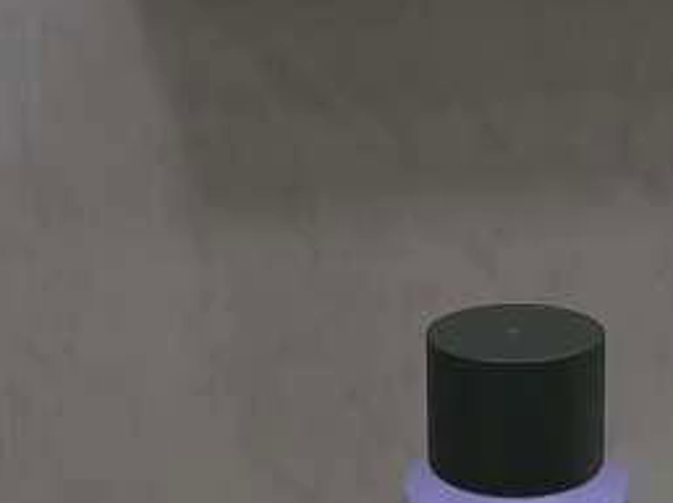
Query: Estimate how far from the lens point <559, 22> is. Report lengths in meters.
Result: 0.508
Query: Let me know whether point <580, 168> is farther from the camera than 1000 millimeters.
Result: nope
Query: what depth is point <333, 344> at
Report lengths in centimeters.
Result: 51.8
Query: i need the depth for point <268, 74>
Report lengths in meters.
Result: 0.510
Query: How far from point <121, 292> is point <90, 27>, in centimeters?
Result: 12.4
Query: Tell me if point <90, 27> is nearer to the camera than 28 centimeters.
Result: nope
